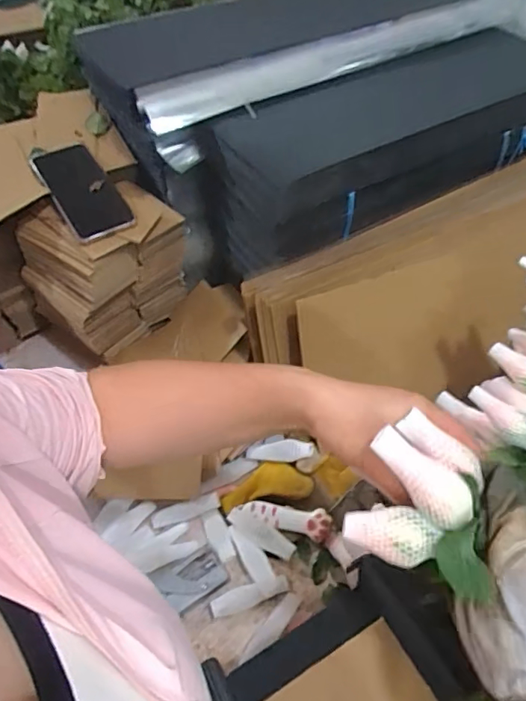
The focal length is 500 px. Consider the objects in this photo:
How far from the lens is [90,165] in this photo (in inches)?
27.04

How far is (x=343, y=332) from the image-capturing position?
0.622 m

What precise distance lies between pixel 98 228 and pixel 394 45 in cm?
52.5

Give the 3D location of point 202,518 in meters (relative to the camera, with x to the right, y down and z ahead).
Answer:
(-0.074, 0.208, 0.621)

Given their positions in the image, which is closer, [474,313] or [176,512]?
[176,512]

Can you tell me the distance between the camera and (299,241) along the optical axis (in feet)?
1.963

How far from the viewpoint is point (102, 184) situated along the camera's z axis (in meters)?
0.658

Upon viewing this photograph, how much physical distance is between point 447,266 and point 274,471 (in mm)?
351

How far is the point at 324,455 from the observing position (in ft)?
2.131

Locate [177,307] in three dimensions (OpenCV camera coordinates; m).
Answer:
(-0.130, -0.065, 0.764)

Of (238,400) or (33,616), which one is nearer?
(33,616)

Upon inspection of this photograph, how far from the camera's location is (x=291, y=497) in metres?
0.613

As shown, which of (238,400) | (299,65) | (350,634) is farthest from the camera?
(299,65)

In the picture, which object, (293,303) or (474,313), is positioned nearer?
(293,303)

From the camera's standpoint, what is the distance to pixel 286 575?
0.587 meters

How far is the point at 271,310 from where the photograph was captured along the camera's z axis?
597 mm

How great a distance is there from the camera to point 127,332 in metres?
0.726

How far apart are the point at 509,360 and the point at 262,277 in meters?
0.287

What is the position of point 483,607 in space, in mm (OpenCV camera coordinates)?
(129, 151, 295)

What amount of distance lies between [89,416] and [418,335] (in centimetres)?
44.5

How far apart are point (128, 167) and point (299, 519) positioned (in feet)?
1.737

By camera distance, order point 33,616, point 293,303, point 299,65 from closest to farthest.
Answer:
1. point 33,616
2. point 293,303
3. point 299,65

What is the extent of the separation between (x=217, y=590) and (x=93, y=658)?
32.7 centimetres
